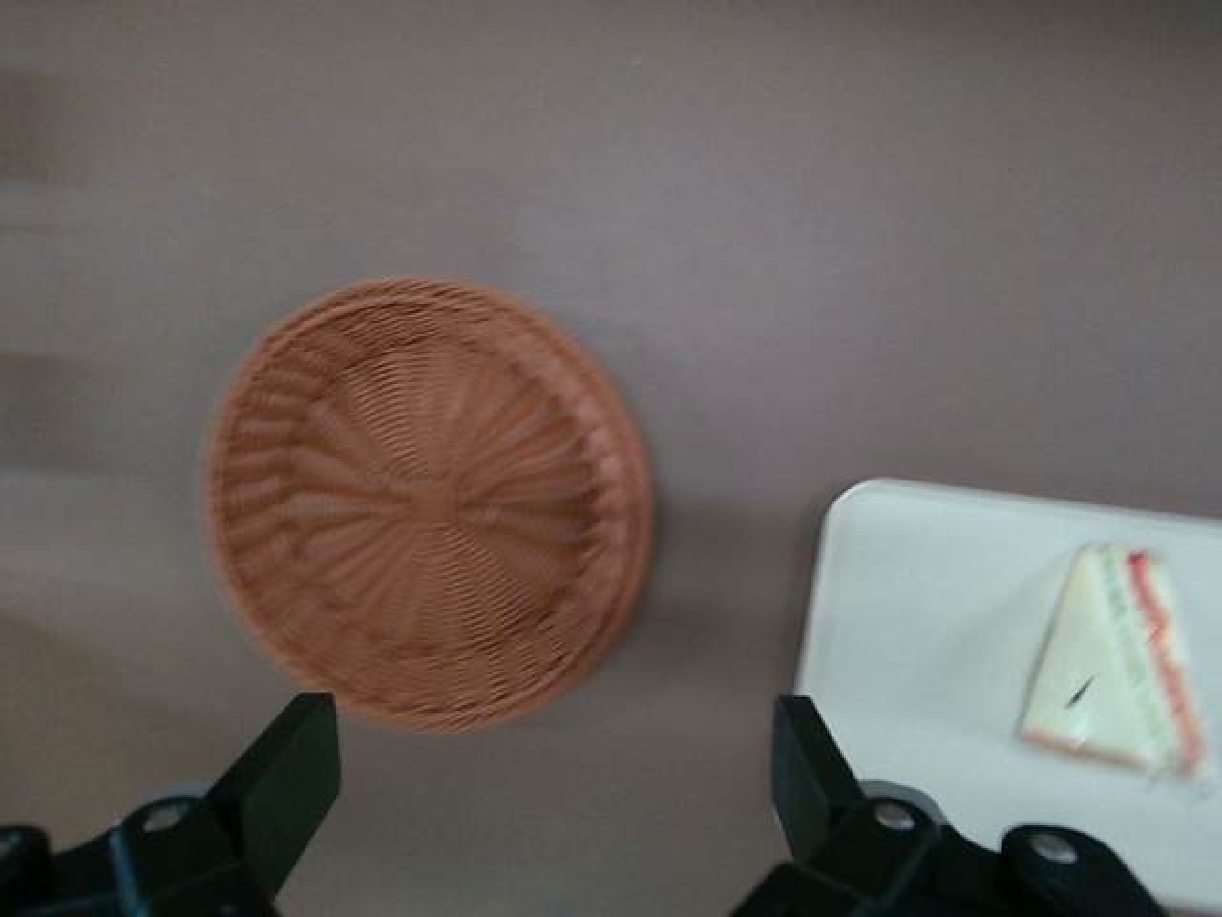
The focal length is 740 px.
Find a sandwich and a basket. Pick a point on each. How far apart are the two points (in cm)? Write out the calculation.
Sandwich: at (1119, 658), depth ≈ 49.3 cm
Basket: at (430, 503), depth ≈ 51.1 cm
Gap in the image plane ≈ 47.6 cm
Depth gap = 51.1 - 49.3 = 1.8 cm
Distance = √(gap in the image plane² + depth gap²) = √(47.6² + 1.8²) = 47.6 cm
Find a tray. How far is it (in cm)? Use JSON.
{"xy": [915, 631], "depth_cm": 50.3}
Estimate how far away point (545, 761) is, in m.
0.54
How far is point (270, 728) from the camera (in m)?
0.13
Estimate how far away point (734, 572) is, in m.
0.51
